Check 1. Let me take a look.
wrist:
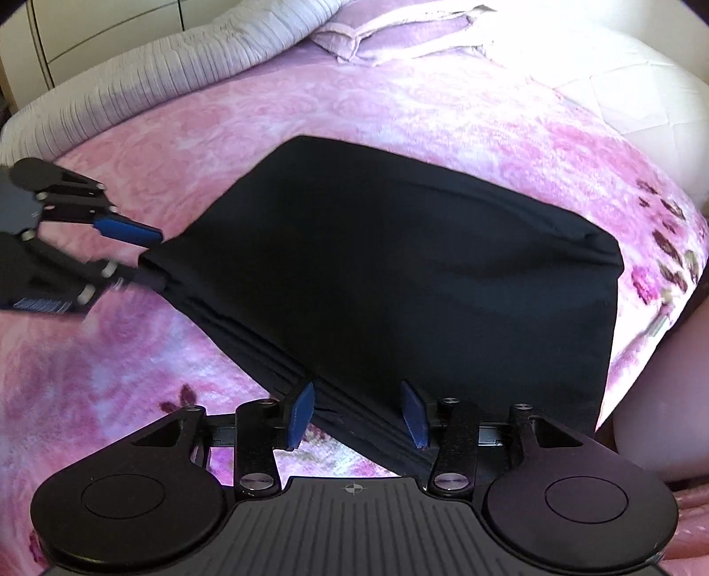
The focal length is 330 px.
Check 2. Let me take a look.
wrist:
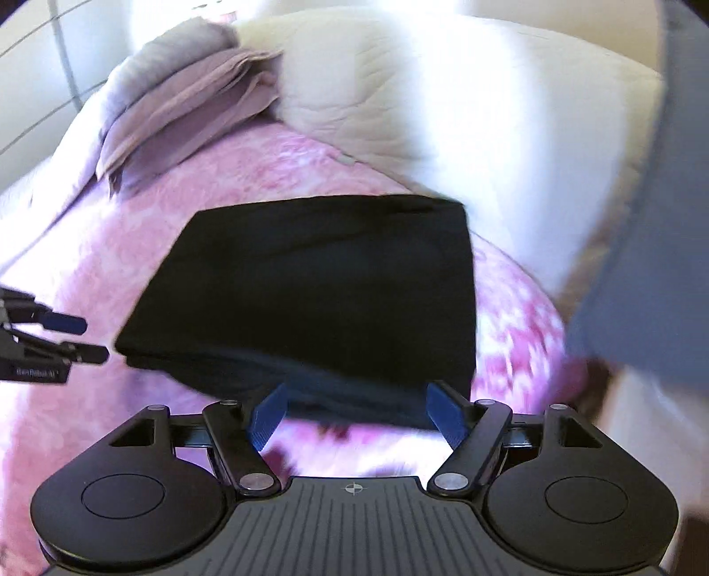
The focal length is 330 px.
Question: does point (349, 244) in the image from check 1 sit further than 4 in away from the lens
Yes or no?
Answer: yes

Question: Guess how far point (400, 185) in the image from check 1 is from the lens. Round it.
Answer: Around 10 in.

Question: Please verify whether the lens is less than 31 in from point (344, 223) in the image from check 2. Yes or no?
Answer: yes

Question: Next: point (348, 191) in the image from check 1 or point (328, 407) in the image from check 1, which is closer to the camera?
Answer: The nearer one is point (328, 407) in the image from check 1.

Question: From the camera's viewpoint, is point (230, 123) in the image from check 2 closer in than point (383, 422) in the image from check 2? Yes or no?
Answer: no

